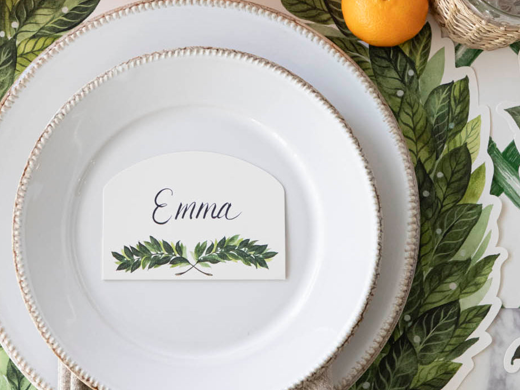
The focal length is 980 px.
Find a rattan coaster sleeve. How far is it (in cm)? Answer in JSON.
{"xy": [465, 14], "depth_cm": 58.5}
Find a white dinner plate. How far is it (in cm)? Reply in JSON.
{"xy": [153, 37], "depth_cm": 60.4}
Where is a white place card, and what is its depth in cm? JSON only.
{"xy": [194, 221], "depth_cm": 59.8}
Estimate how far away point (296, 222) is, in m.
0.60
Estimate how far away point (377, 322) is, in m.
0.59
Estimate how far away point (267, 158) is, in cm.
60.2
